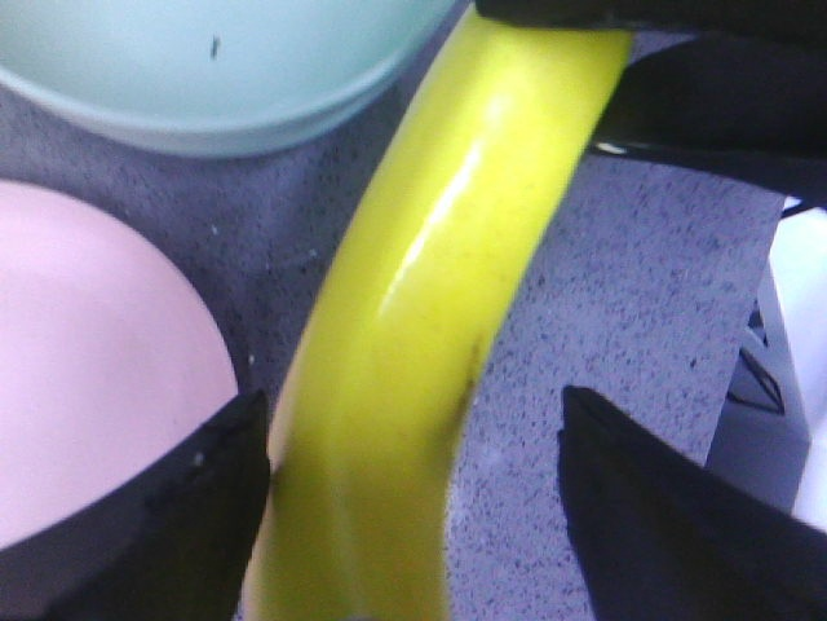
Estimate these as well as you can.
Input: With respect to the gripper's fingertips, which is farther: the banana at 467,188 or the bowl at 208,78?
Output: the bowl
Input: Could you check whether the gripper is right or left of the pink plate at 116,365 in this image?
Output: right
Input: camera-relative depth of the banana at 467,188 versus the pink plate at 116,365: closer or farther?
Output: closer
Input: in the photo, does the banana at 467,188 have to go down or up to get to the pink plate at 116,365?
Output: down
